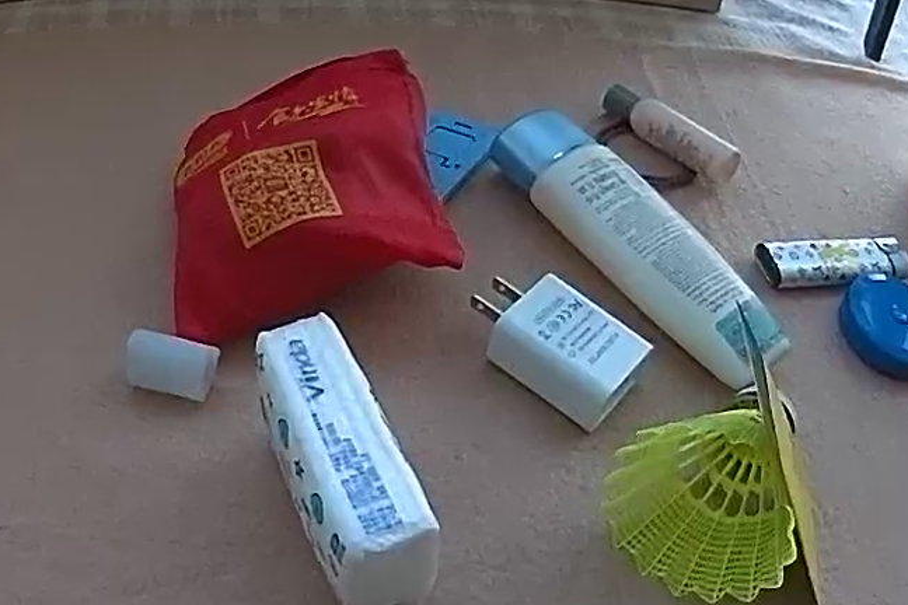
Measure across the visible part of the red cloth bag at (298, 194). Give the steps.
Actual size: about 9.2 cm
Endpoints: (176, 234), (423, 154)
Size in pixels = sqrt((423 - 176)^2 + (234 - 154)^2) = 260 px
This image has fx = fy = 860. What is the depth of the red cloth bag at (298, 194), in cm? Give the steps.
Distance = focal length * actual size / size in pixels = 860 * 9.2 / 260 = 30.4 cm
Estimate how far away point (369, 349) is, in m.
0.30
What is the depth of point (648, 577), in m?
0.26
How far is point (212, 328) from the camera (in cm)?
29.0
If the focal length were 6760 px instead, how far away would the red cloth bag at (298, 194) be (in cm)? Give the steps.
Distance = focal length * actual size / size in pixels = 6760 * 9.2 / 260 = 239.2 cm
